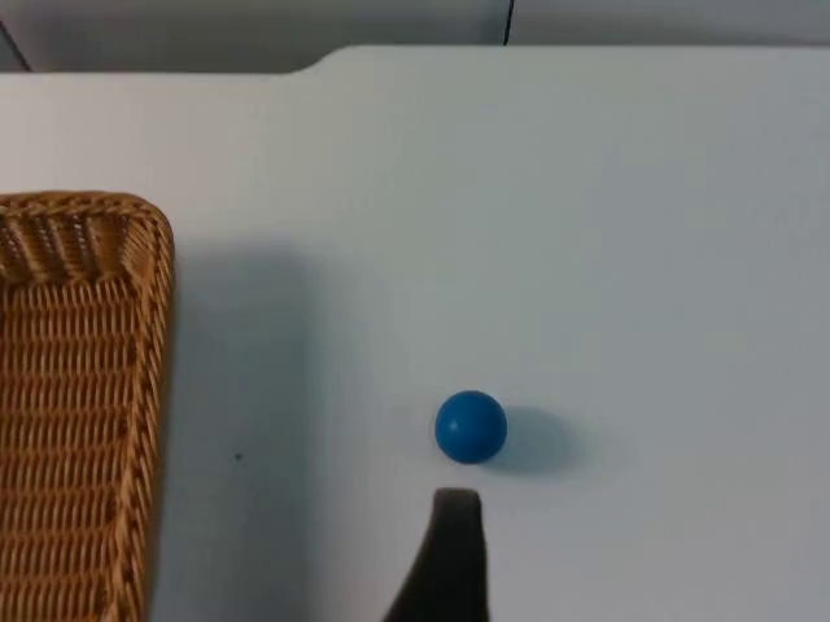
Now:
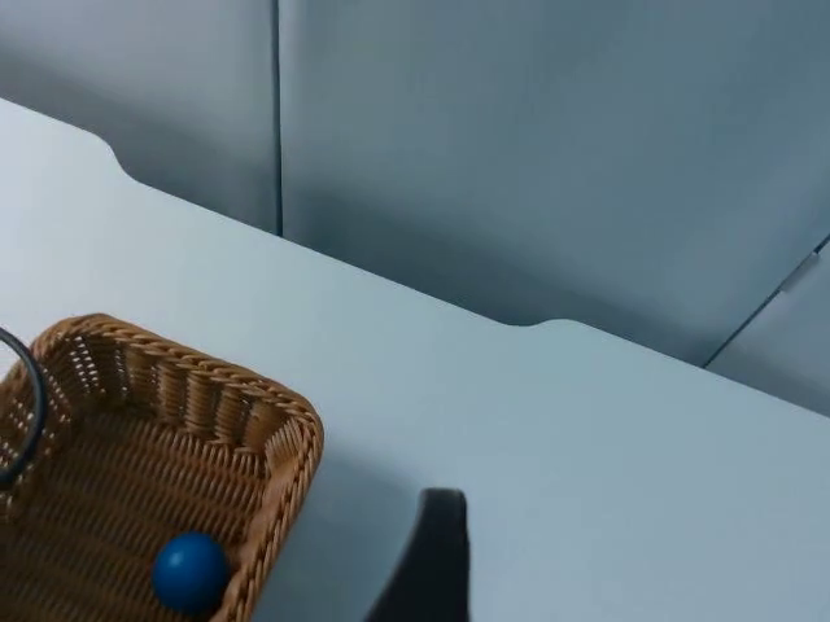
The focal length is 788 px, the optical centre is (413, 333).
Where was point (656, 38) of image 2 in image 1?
out of view
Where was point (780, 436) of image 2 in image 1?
[589, 74]
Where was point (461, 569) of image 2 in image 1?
on the gripper
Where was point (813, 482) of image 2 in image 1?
[633, 105]
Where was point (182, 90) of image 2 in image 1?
out of view
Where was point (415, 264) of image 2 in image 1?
[189, 58]
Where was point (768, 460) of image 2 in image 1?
[584, 101]
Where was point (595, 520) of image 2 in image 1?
[431, 219]
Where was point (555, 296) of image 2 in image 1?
[335, 30]
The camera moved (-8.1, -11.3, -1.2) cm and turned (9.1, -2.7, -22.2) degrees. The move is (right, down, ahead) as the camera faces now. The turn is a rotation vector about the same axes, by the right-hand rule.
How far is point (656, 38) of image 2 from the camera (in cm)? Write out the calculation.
Same point in image 1: out of view, so can't triangulate
Estimated depth ≈ 48.1 cm
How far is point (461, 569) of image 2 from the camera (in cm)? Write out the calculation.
Same point in image 1: it moves with the camera, so can't triangulate
Estimated depth ≈ 9.3 cm
